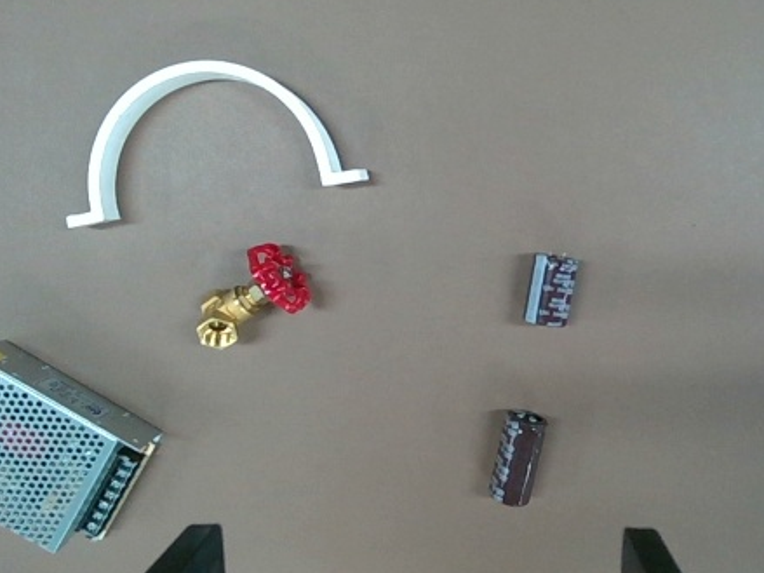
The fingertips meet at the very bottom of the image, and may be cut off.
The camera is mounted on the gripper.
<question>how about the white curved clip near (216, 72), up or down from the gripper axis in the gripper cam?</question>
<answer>Up.</answer>
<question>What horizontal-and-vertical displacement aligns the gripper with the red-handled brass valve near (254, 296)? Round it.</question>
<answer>0.13 m to the left, 0.05 m up.</answer>
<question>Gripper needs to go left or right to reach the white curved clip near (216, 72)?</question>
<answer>Left.</answer>
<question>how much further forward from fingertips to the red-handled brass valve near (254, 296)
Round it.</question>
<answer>About 0.28 m.</answer>
